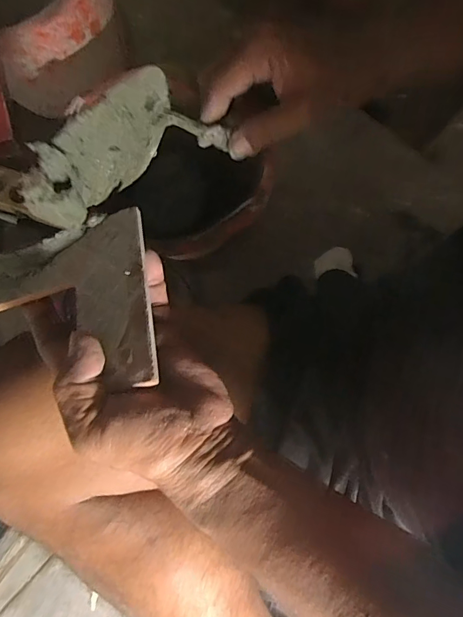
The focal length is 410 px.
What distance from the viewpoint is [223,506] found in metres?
0.25

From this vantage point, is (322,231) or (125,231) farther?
(322,231)

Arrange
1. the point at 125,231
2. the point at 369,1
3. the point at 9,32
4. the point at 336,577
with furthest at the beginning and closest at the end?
the point at 369,1 → the point at 9,32 → the point at 125,231 → the point at 336,577

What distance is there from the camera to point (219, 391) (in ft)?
0.93

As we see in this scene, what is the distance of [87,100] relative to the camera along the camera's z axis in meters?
0.48

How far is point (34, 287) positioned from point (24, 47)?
0.37m

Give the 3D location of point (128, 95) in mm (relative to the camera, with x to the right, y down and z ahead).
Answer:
(-65, -140, 269)

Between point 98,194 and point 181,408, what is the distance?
0.17 metres

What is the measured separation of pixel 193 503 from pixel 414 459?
0.583ft

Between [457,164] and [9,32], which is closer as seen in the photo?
[9,32]

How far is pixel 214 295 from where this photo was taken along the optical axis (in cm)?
51.1

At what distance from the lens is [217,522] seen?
0.816 ft

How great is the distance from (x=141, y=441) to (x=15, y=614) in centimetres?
46.3

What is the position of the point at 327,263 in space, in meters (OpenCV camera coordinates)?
(0.111, -0.052, 0.452)

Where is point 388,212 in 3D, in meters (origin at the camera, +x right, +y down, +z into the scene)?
(0.240, -0.147, 0.597)

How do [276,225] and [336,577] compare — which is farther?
[276,225]

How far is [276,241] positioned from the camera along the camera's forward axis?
1.800ft

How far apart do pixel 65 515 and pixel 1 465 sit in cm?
6.2

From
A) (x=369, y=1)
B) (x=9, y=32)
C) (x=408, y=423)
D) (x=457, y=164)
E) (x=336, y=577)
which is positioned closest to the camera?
(x=336, y=577)

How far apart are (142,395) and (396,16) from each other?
81.8cm

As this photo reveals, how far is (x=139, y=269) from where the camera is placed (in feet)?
0.95

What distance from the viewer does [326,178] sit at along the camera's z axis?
60.5 centimetres

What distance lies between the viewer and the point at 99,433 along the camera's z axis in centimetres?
23.8
